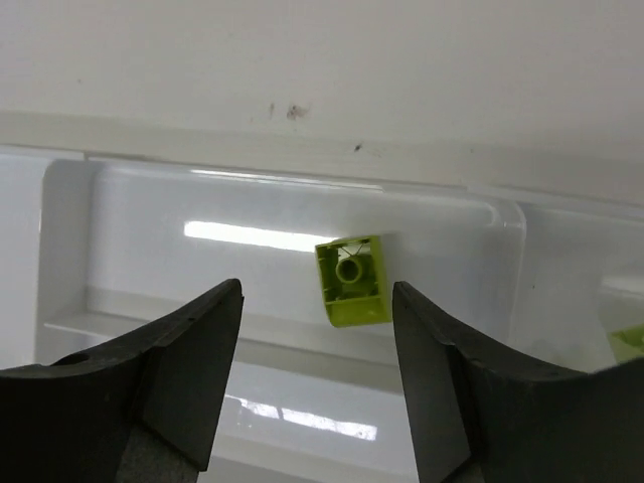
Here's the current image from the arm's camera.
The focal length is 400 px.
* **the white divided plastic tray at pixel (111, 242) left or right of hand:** Left.
